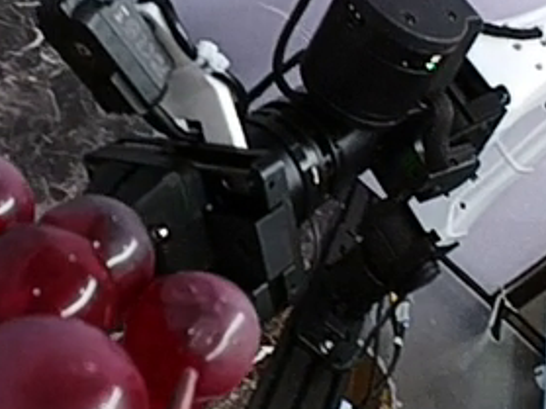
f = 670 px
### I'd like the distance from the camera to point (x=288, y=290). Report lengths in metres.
about 0.264 m

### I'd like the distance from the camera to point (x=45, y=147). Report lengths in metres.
about 0.585 m

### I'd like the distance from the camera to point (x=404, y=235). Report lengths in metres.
about 0.616 m

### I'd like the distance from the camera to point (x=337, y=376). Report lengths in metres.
about 0.644 m

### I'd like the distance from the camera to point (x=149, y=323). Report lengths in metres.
about 0.087 m

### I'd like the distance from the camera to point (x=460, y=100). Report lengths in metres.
about 0.359 m

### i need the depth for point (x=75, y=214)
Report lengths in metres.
about 0.092 m

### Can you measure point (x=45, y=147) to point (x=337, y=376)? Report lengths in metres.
about 0.354 m

